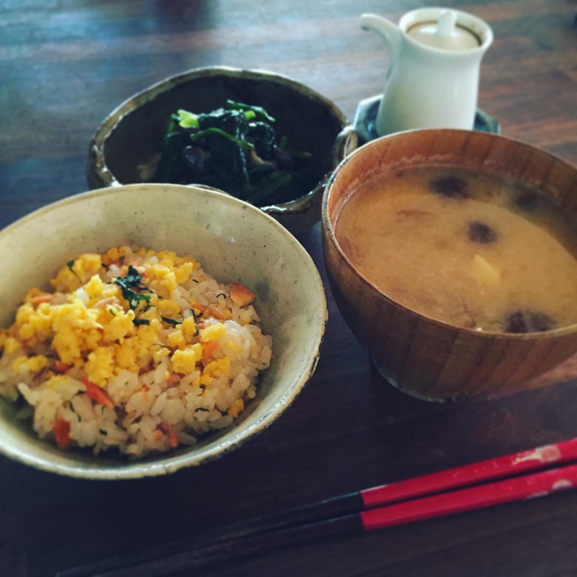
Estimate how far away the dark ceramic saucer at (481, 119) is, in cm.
47.8
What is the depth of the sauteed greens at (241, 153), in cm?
41.0
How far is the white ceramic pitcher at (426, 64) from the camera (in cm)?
43.8
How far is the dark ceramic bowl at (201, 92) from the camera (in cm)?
43.2
